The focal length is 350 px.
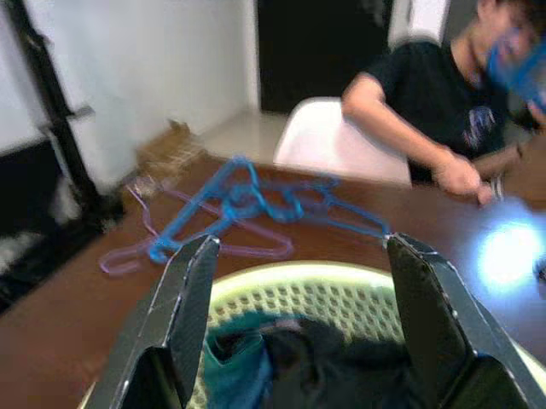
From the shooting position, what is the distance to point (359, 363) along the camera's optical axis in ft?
0.899

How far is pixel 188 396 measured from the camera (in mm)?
76

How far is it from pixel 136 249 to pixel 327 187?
0.357m

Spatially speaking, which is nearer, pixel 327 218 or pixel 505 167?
pixel 327 218

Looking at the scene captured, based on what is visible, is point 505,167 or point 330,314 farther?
point 505,167

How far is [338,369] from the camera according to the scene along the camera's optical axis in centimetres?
26.9

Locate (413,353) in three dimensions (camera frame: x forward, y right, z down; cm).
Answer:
(8.9, 3.5, 3.9)

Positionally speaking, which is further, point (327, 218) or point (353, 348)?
point (327, 218)

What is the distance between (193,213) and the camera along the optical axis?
1.859ft

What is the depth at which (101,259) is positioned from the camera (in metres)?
0.461

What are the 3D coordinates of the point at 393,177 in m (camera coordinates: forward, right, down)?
(0.813, 0.275, -0.059)

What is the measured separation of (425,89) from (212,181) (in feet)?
2.024

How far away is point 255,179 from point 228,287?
14.70 inches

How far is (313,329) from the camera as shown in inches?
11.71

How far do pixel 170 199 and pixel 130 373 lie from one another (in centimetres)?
56.4

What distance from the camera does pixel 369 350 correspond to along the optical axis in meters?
0.280

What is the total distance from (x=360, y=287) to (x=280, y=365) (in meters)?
0.096

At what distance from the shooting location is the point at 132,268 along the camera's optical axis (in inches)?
17.56

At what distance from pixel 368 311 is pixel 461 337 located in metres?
0.249

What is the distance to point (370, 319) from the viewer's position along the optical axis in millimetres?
300

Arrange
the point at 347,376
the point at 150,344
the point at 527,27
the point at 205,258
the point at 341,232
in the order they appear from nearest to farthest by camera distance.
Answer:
the point at 150,344
the point at 205,258
the point at 347,376
the point at 341,232
the point at 527,27

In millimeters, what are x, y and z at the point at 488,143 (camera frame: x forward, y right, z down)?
(910, 558, -156)

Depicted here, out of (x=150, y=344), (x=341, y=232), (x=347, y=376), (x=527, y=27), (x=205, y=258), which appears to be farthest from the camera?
(x=527, y=27)
